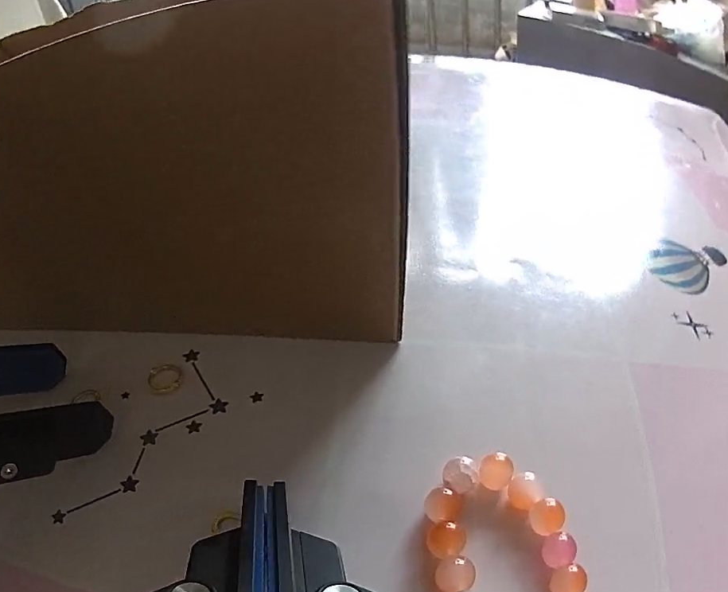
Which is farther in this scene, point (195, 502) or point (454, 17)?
point (454, 17)

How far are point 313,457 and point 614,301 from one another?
146mm

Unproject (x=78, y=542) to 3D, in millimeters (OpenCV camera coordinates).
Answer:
(-89, 77, 121)

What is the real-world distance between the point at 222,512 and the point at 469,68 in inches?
16.30

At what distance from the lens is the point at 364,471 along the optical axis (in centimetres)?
13.9

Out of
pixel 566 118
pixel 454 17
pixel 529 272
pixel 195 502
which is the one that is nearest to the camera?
pixel 195 502

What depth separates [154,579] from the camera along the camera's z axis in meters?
0.118

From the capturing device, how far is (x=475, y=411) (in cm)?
15.4

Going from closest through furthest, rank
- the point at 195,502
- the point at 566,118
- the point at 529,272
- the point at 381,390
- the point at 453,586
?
the point at 453,586 < the point at 195,502 < the point at 381,390 < the point at 529,272 < the point at 566,118

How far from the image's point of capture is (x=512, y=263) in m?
0.213

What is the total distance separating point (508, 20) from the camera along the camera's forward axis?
1.829 m

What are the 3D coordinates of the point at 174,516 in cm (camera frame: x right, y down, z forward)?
(-5.7, 6.7, 13.0)

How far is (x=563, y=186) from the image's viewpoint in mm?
259

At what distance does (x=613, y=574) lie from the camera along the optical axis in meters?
0.115

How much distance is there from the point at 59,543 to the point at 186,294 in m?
0.106

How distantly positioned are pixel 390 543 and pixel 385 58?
0.427 feet

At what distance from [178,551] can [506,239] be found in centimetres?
18.8

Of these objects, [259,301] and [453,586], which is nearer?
[453,586]

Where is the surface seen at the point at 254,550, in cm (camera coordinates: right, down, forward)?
(-2.0, 4.8, 8.2)

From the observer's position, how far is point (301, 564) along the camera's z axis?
8.2cm

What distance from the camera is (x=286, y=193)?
151mm

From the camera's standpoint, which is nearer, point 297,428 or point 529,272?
point 297,428

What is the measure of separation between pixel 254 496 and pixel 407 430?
6.2 centimetres
